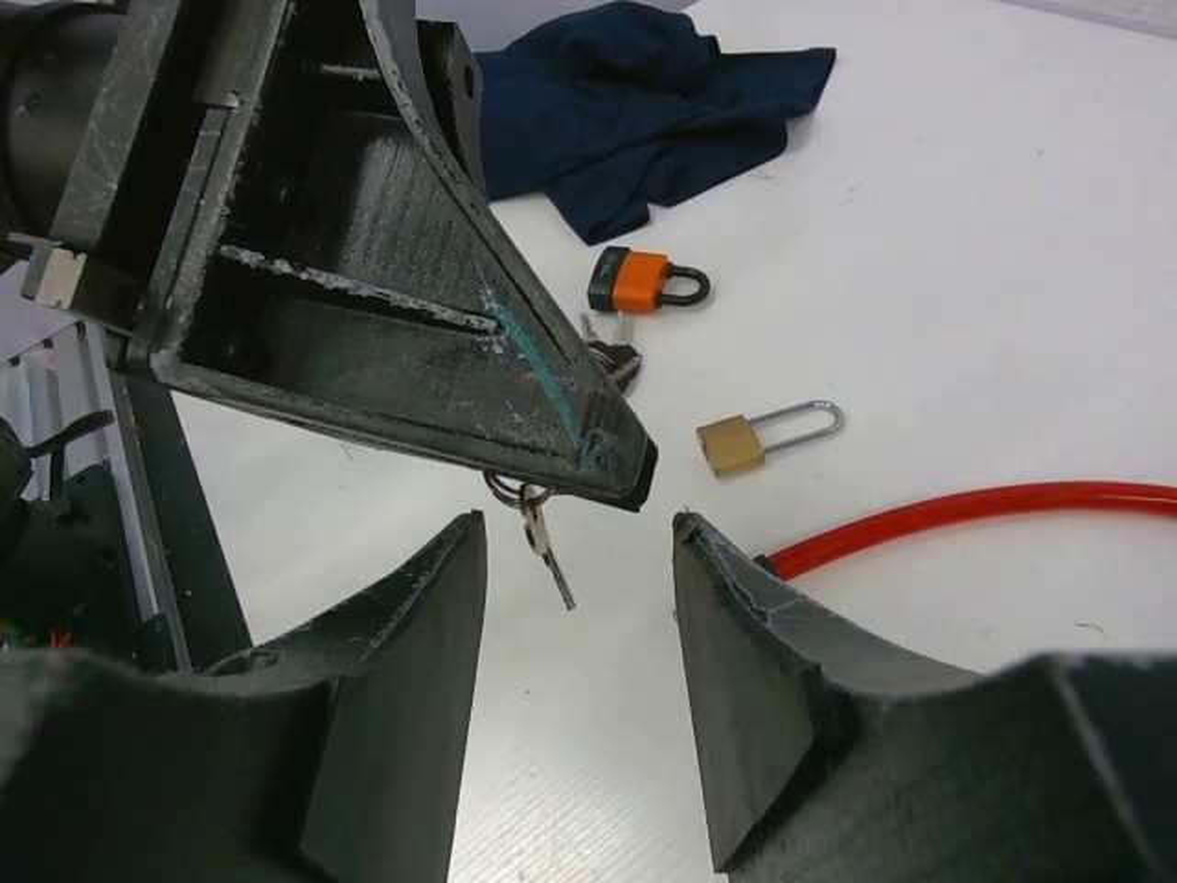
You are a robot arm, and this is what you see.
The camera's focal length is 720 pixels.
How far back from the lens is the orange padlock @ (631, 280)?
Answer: That's 0.441 m.
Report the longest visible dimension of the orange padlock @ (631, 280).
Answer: Somewhere around 0.073 m.
